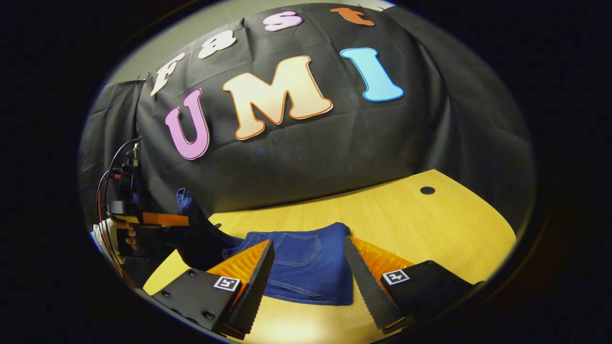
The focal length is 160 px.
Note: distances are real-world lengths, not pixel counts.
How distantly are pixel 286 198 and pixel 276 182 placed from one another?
0.309 feet

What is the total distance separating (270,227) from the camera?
0.516m

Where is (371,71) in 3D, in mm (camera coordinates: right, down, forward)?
(240, -438, 401)

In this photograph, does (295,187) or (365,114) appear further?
(295,187)

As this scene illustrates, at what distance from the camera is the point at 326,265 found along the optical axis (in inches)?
9.90

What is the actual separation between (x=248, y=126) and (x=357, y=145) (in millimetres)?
401

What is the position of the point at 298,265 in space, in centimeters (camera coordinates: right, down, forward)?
(-1.8, 22.1, 27.7)

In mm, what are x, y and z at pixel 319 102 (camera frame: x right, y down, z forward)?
(42, -282, 459)

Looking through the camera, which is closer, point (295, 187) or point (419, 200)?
point (419, 200)

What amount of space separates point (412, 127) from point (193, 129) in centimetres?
90.6

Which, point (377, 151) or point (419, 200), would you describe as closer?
point (419, 200)

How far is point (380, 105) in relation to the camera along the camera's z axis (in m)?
0.441

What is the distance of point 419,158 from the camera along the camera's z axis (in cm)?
51.3

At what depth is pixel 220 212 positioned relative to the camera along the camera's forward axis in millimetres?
705

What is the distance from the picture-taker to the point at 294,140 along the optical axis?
1.694 feet

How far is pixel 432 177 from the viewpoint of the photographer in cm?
46.8

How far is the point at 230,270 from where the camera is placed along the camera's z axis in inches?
3.14

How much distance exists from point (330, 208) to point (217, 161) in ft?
1.656

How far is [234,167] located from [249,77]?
1.386ft

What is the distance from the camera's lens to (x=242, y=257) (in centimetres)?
10.2

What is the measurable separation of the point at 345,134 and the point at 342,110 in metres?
0.096
